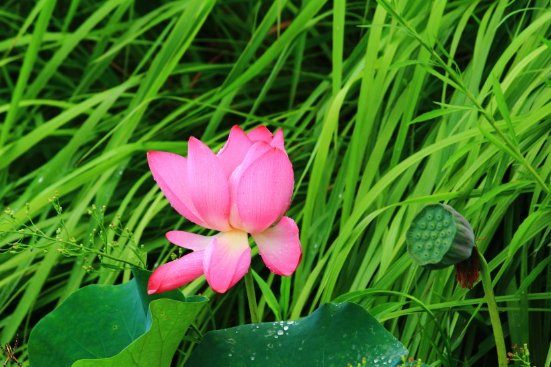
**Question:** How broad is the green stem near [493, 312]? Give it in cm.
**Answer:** Around 1.0 cm.

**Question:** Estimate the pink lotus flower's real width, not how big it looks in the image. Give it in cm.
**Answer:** Around 18.9 cm.

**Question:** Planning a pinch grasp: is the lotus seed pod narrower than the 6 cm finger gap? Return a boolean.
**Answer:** False

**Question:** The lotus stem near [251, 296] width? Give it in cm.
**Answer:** Around 1.1 cm.

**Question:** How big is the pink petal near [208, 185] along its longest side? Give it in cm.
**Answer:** Around 11.7 cm.

